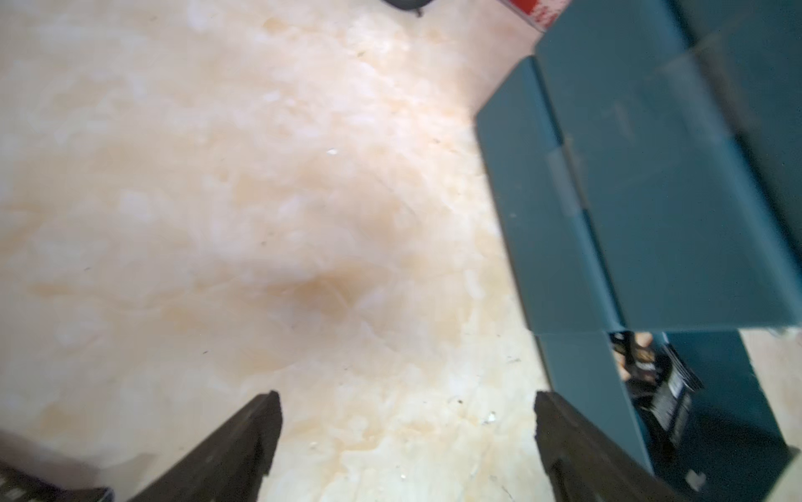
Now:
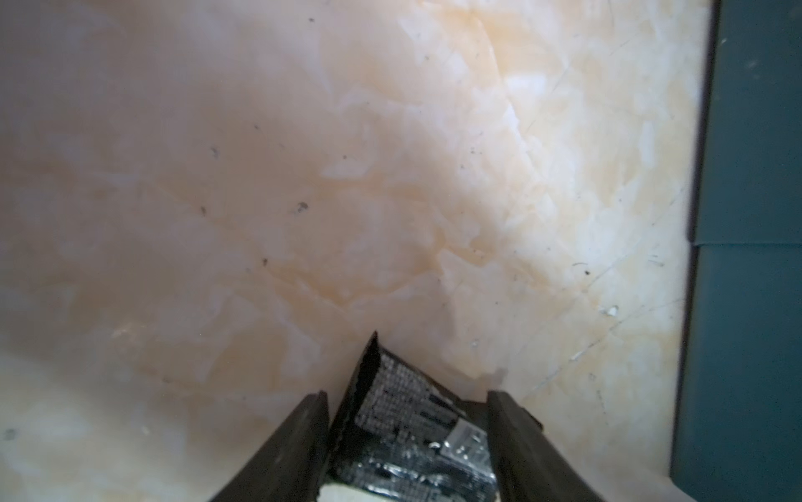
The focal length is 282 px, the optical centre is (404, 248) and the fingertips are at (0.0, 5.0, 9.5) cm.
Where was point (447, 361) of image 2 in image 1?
out of view
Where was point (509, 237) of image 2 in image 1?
[391, 412]
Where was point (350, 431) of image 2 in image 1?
out of view
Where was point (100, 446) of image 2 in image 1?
out of view
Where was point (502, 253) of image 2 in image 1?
[389, 427]
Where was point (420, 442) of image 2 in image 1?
out of view
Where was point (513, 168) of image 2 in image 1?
[378, 361]
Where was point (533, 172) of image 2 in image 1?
[394, 355]
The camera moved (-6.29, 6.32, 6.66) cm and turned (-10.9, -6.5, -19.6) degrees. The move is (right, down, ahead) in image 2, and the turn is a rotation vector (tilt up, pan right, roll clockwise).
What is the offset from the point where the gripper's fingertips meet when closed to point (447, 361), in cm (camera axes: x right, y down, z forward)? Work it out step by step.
Match in image 1: out of view, so can't triangulate
Estimated depth ≈ 12.2 cm
Right of the camera ≈ 1.9 cm
Down from the camera ≈ 4.6 cm
Offset = (right, down, depth) - fingertips = (1.9, 4.6, 12.2) - (0.0, 5.0, 9.5) = (1.9, -0.4, 2.7) cm
Would closing now pinch that exact spot? no
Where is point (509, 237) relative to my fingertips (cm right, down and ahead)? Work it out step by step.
Match in image 1: (391, 412)
Lens distortion: small
Corrected for the turn = (391, 412) rotated by (10.9, 6.5, 19.6) degrees = (381, 339)
Shift in x = 381 - 509 = -128 px
Pixels from centre = 381 - 404 = -23 px
Depth = (focal length * move right - pixels from centre * move ahead) / shift = (282 * (-6.29) - (-23) * 6.66) / (-128) = (-1773.78 - (-153.18)) / (-128) = -1620.6 / (-128) = 12.7 cm
Right of the camera = (x - centre x) * depth / focal length = (509 - 404) * 12.7 / 282 = 4.7 cm
Down from the camera = (y - centre y) * depth / focal length = (237 - 248) * 12.7 / 282 = -0.5 cm
Offset = (right, down, depth) - fingertips = (4.7, -0.5, 12.7) - (0.0, 5.0, 9.5) = (4.7, -5.5, 3.2) cm
Would closing now pinch that exact spot? no
